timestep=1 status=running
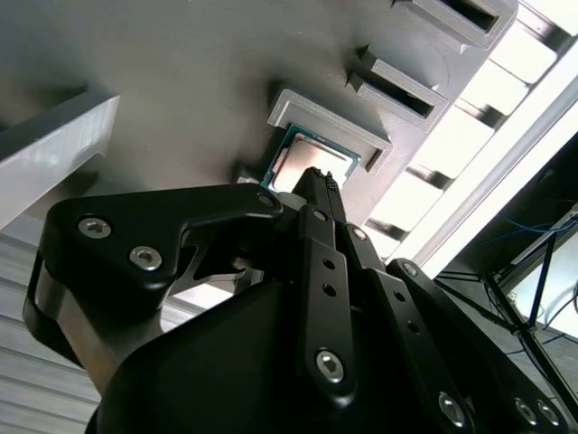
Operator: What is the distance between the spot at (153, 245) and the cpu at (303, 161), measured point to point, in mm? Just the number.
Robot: 103
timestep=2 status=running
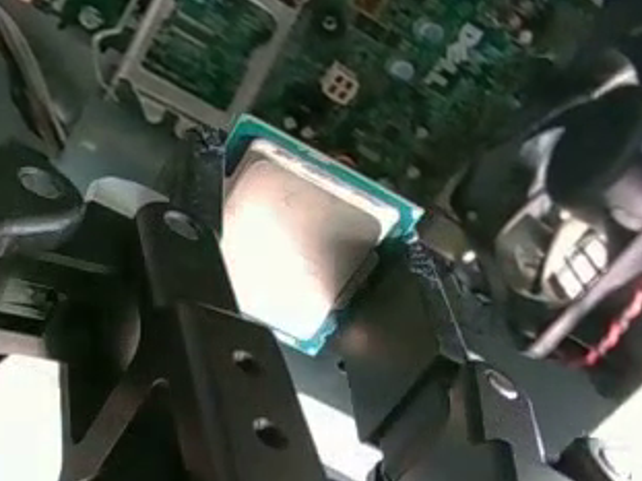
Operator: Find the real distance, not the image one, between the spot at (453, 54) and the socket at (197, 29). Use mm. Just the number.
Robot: 96
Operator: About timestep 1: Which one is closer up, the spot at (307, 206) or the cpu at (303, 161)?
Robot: spot at (307, 206)
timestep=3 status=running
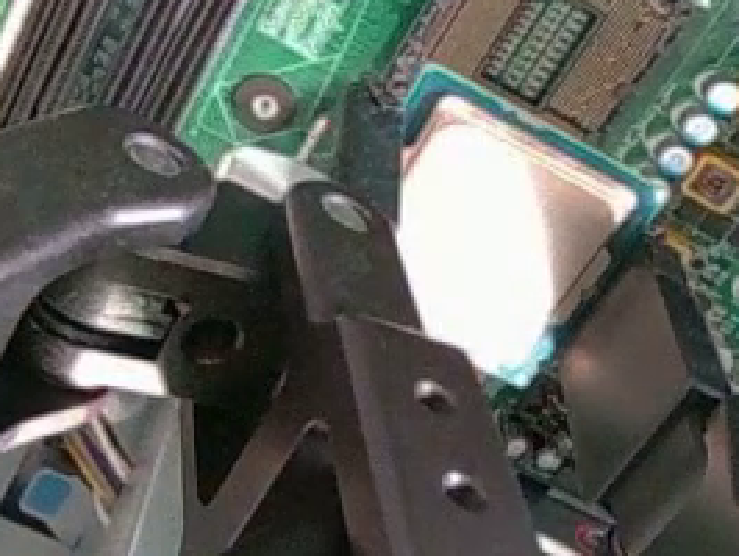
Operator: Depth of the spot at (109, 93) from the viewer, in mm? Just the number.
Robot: 209
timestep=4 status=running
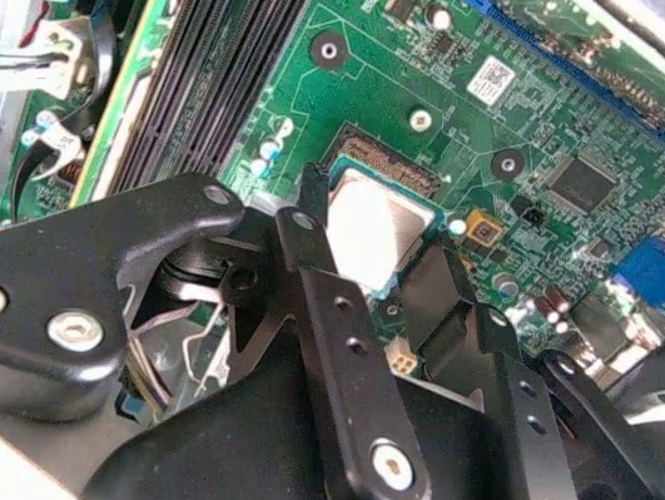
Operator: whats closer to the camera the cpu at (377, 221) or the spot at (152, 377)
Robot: cpu at (377, 221)
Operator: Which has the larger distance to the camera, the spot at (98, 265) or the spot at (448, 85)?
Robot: spot at (448, 85)
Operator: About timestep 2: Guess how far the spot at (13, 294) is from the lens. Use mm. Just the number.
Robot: 101
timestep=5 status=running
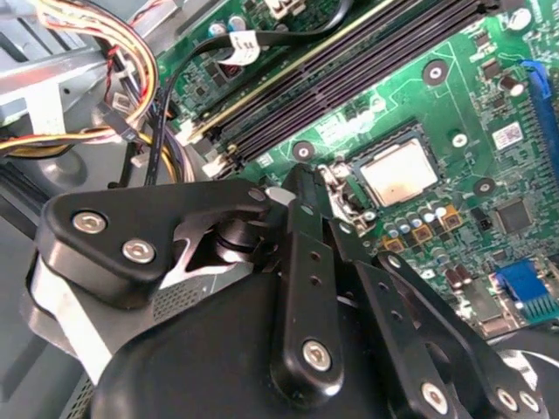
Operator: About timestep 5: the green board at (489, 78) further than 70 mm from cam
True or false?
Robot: true
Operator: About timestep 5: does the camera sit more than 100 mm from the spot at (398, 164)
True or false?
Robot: true
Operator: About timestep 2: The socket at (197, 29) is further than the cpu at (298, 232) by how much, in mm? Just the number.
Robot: 155
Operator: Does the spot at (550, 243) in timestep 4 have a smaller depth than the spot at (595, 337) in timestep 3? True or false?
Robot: false
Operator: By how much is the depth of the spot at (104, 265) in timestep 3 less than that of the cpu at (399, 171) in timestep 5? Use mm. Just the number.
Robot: 87
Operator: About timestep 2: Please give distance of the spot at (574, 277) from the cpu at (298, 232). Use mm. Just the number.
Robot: 104
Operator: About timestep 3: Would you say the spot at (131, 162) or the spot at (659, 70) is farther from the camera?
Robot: spot at (659, 70)
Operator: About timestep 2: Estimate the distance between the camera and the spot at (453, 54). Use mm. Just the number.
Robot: 317
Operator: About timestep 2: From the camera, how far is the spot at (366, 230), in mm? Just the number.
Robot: 152
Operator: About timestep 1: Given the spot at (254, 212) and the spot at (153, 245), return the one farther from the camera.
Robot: spot at (254, 212)
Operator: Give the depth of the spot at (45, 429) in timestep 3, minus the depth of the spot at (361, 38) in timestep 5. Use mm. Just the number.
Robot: -53
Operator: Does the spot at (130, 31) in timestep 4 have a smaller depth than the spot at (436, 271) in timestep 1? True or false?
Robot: true
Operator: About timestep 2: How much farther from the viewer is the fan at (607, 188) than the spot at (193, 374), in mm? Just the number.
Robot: 136
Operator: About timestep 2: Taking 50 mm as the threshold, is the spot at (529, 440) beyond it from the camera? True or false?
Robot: true
